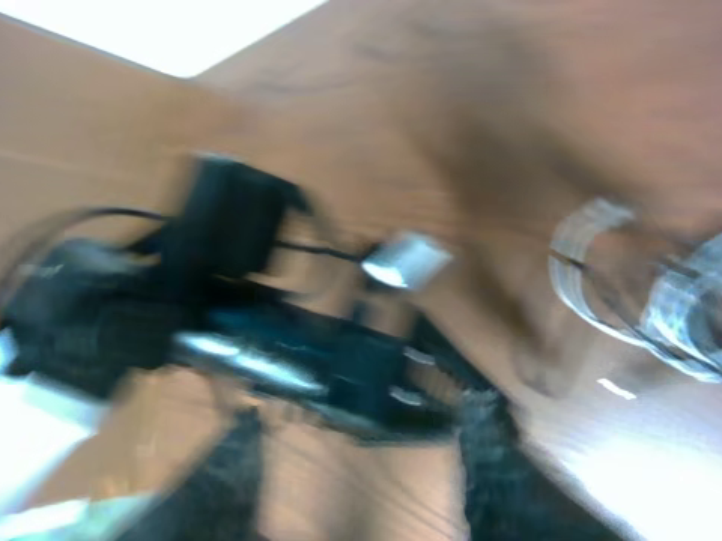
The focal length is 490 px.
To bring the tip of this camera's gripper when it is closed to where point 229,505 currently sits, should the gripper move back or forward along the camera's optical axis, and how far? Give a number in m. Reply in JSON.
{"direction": "back", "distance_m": 0.023}

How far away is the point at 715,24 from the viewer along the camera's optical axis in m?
0.34

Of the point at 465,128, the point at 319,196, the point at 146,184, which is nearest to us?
the point at 465,128

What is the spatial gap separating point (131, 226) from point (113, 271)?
2.452 ft

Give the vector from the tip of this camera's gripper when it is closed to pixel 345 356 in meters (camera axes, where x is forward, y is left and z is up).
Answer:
(0.161, 0.006, -0.011)

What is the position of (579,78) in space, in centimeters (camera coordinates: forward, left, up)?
(40.5, -18.1, 15.9)

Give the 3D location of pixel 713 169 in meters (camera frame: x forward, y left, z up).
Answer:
(0.336, -0.241, 0.069)

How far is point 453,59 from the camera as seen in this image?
498 mm

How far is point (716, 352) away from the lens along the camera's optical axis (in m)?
0.33

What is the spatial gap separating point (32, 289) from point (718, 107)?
17.14 inches

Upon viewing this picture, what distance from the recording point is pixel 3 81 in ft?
2.45

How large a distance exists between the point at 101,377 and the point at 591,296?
1.127 feet

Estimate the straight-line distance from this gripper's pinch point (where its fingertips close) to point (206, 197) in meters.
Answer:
0.20

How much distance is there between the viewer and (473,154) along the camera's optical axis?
472mm

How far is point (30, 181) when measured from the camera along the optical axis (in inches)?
30.77

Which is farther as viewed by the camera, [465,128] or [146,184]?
[146,184]

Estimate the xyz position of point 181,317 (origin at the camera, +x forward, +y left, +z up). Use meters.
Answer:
(0.250, 0.093, -0.024)

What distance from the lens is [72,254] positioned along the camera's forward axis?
239mm

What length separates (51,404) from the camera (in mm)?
223

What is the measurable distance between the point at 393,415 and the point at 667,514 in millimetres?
241

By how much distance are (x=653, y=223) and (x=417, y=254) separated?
185mm

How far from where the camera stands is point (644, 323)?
358 mm

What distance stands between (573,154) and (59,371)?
1.282 ft

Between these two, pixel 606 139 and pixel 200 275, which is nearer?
pixel 200 275

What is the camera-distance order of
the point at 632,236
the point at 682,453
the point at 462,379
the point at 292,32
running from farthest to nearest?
1. the point at 292,32
2. the point at 632,236
3. the point at 682,453
4. the point at 462,379

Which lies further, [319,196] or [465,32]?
[319,196]

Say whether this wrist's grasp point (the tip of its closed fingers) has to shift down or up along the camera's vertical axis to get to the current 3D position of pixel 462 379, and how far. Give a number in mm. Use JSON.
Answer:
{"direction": "down", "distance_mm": 22}
